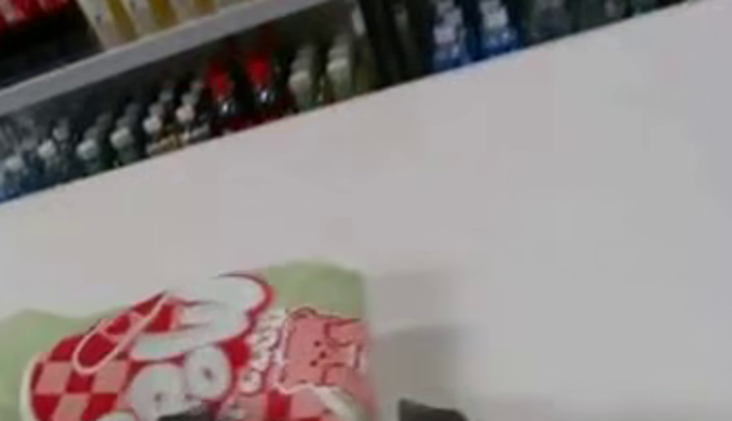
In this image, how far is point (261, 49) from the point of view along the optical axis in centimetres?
131.7

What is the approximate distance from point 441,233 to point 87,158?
1.142 meters

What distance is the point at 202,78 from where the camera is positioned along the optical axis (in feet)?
4.515

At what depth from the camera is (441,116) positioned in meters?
0.411

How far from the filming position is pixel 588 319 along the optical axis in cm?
25.3

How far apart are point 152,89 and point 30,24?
0.303 metres

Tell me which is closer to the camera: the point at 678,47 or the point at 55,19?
the point at 678,47

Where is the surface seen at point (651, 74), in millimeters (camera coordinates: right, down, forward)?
(145, -69, 381)

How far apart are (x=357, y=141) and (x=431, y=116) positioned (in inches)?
1.76

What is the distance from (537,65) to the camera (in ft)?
1.398

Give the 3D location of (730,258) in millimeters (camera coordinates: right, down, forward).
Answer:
(128, 18, 259)

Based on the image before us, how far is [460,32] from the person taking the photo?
3.937 ft

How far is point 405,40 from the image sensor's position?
1081 mm

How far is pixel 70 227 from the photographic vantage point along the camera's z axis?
1.458ft

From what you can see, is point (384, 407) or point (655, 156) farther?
point (655, 156)

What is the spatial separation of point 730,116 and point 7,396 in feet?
1.164

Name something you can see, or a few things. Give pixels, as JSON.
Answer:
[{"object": "printed cloth", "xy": [179, 407]}]

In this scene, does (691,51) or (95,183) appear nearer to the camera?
(691,51)
